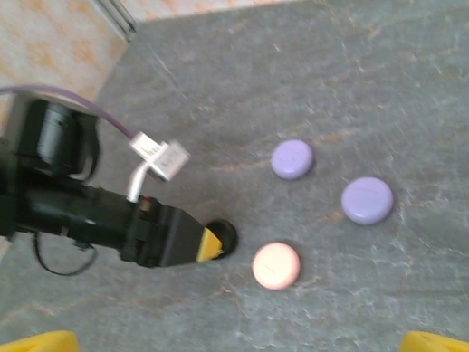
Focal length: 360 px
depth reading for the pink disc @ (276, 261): 0.36 metres
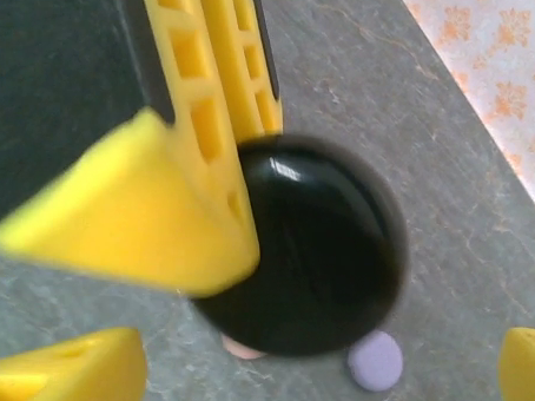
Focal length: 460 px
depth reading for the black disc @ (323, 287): 0.09 metres
